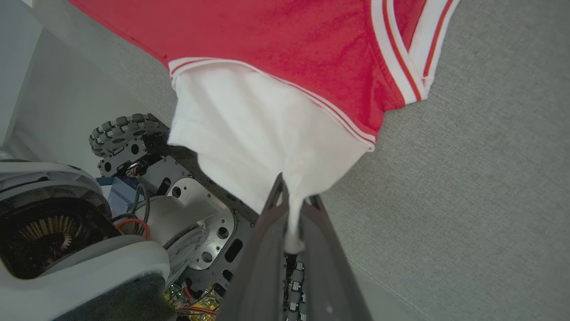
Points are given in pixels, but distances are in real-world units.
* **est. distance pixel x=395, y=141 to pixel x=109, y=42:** 33.3 cm.
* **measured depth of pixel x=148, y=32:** 22.5 cm.
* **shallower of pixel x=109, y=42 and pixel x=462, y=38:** Pixel x=462, y=38.
